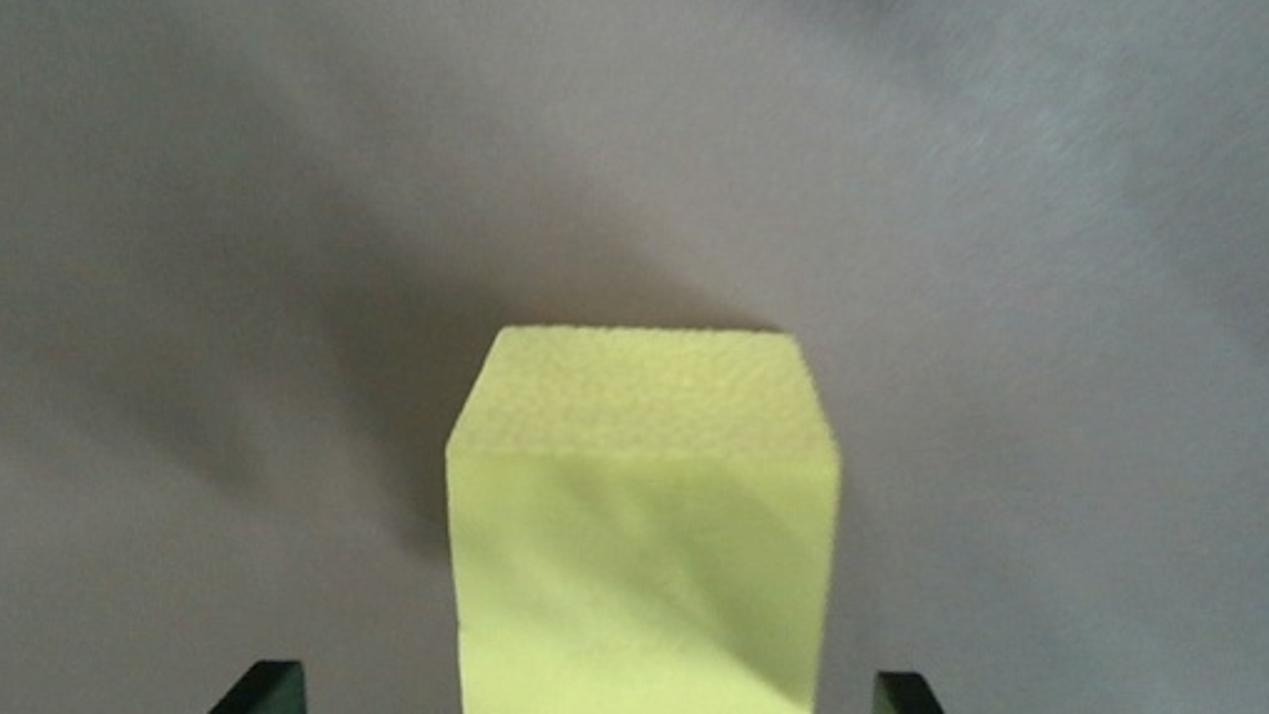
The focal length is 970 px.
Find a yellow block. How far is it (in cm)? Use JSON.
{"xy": [640, 478], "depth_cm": 14.2}
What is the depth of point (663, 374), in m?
0.172
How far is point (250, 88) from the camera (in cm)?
18.0
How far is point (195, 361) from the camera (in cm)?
20.0
